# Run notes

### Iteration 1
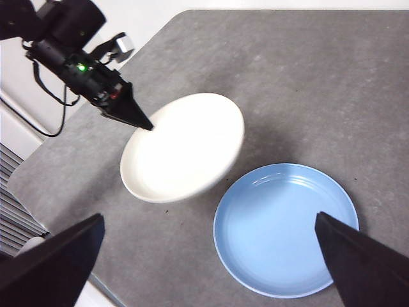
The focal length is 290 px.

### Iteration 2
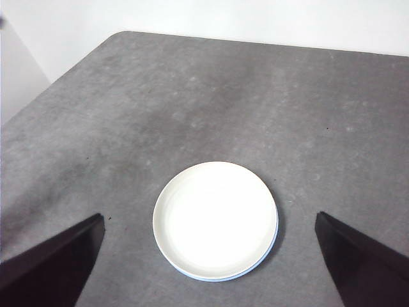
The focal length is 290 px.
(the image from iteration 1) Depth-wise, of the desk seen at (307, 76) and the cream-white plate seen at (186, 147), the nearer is the cream-white plate.
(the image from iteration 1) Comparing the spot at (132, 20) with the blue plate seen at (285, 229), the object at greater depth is the spot at (132, 20).
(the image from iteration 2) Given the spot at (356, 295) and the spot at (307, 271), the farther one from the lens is the spot at (307, 271).
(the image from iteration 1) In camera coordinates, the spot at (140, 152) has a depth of 0.459 meters.
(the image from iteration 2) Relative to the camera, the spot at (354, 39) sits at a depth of 0.716 meters.
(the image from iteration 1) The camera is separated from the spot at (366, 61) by 0.565 meters.
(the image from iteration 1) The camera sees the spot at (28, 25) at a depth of 0.344 meters.
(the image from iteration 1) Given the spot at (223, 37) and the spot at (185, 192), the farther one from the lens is the spot at (223, 37).
